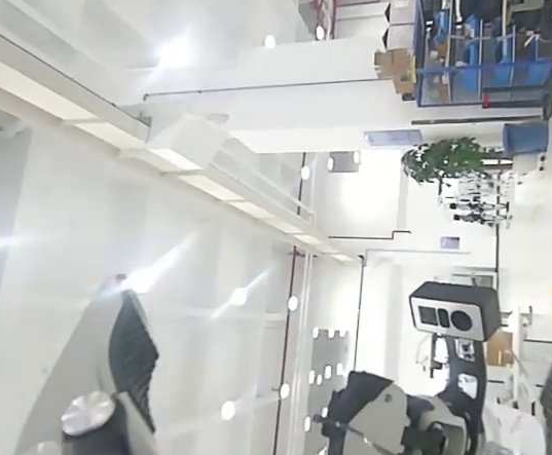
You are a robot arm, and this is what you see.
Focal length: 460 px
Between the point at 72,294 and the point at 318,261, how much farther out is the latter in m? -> 2.88 m
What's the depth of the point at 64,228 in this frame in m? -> 5.50 m
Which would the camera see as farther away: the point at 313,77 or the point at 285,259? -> The point at 285,259
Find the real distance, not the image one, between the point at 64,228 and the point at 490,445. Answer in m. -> 5.69 m
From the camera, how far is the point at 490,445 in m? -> 0.35 m
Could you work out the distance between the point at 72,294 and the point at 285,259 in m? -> 3.78 m
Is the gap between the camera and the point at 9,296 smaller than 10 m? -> Yes
